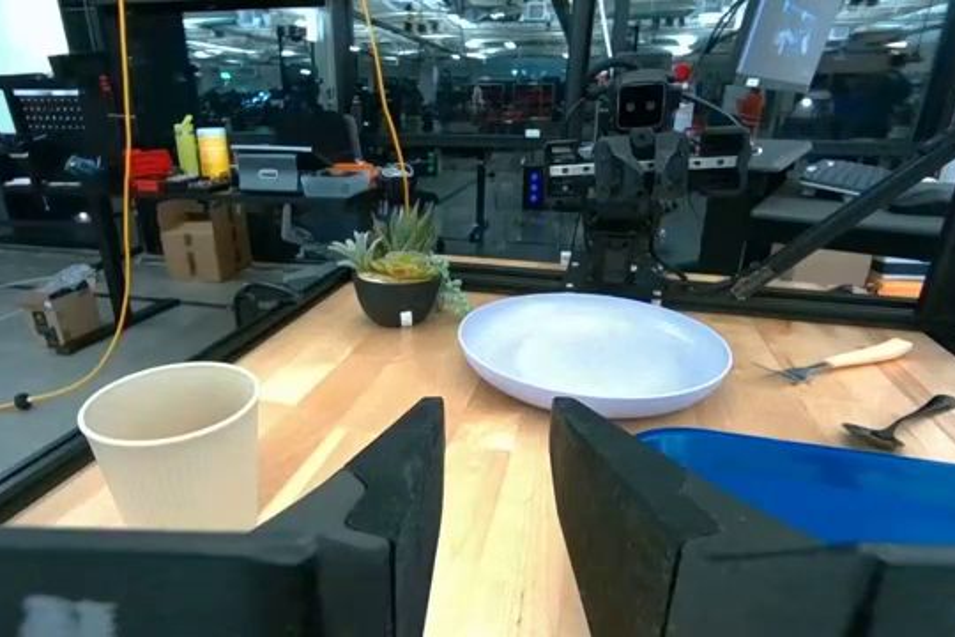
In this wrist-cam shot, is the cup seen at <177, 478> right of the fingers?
Nope.
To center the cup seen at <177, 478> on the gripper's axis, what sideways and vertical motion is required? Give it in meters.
Left 0.134 meters; down 0.102 meters.
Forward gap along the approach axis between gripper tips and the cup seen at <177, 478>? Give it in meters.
0.127 meters.
